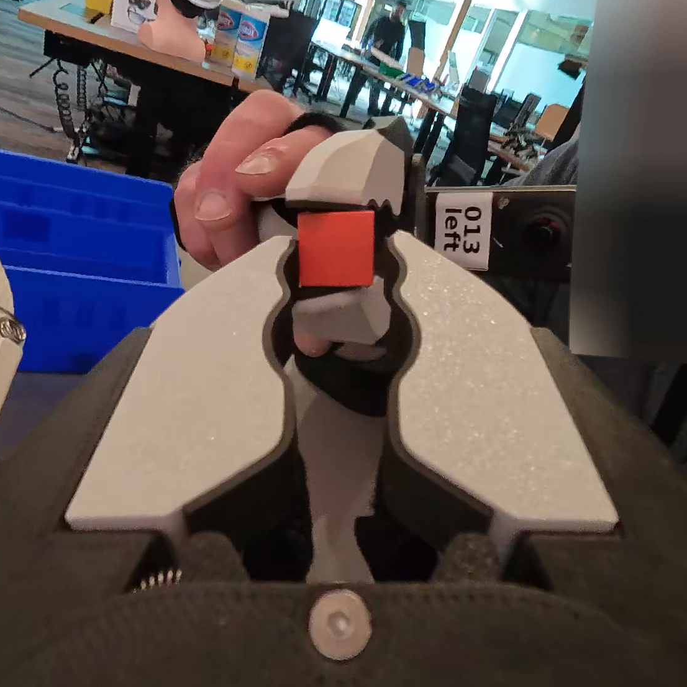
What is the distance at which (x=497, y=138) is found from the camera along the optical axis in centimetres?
329.8

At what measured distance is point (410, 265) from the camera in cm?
11.0

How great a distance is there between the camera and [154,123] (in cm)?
163.4

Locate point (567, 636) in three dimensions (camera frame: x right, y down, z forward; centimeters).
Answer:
(2.1, 2.8, 5.2)

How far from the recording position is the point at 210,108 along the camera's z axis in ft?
5.488

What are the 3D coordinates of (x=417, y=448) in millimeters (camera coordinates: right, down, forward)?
(10, 14, 73)

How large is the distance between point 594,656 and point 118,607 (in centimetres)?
4.6

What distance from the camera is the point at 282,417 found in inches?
3.05

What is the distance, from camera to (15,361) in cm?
18.3

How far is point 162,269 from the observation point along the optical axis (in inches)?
22.26

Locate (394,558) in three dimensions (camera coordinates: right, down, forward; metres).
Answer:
(0.036, 0.150, 0.384)

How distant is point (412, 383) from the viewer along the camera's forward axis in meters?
0.083

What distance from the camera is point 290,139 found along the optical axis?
16.3cm

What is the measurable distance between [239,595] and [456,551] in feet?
0.081
